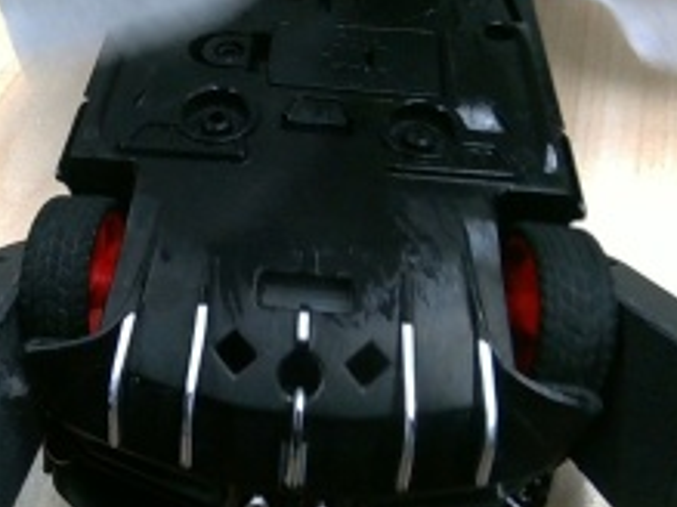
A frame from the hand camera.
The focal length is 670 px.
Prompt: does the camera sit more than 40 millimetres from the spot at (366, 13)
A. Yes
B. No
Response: A. Yes

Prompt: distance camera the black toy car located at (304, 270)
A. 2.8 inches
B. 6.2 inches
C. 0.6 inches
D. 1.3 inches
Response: A. 2.8 inches

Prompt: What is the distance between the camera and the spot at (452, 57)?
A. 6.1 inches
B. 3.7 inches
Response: B. 3.7 inches

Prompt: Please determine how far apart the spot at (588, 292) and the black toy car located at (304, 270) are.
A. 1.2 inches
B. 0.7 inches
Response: A. 1.2 inches

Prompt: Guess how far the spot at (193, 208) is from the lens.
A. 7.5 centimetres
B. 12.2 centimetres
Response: A. 7.5 centimetres

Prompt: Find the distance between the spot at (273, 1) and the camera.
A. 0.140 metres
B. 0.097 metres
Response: B. 0.097 metres

